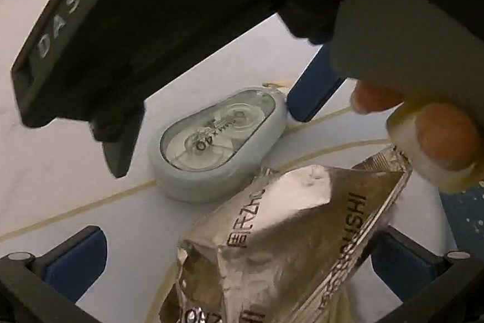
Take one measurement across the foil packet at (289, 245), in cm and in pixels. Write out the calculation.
Real size ≈ 4.0 cm
Edges: (228, 201), (342, 284)
Apparent size = √((342 − 228)² + (284 − 201)²) = 141 px
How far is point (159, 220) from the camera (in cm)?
18.0
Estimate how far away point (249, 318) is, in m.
0.098
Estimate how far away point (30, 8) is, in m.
0.330
